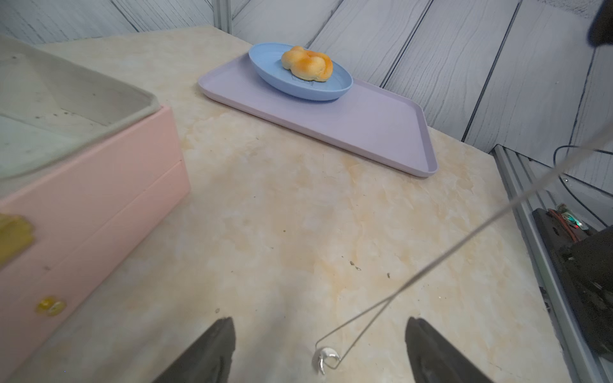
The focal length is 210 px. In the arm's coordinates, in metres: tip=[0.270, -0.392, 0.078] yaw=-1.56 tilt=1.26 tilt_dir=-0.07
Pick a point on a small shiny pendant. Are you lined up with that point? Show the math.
Small shiny pendant: at (326, 356)
Going straight down, the gripper lands at: (289, 355)
Error right in the picture ≈ 0.025 m
Error up in the picture ≈ 0.001 m
Picture right, in the arm's axes = (cos(yaw), sin(yaw)) = (cos(-1.56), sin(-1.56)) = (0.011, -1.000)
Picture up, in the arm's axes = (-sin(yaw), cos(yaw)) = (1.000, 0.011)
Move = error right * picture right + error up * picture up = 0.025 * (0.011, -1.000) + 0.001 * (1.000, 0.011) = (0.001, -0.025) m
New position = tip + move = (0.270, -0.392) + (0.001, -0.025) = (0.271, -0.417) m
Distance to move = sqrt(0.001^2 + (-0.025)^2) = 0.025 m
Lined up (within 0.02 m)? 0.025 >= 0.02, so no
